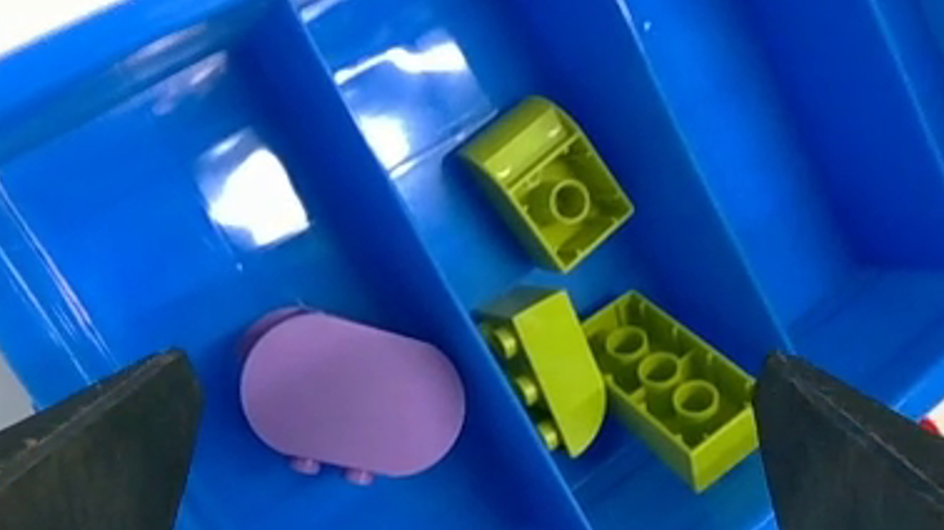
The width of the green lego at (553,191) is 5 centimeters.
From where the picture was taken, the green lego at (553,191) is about 30 centimeters away.
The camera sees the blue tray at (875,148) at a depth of 34 centimeters.
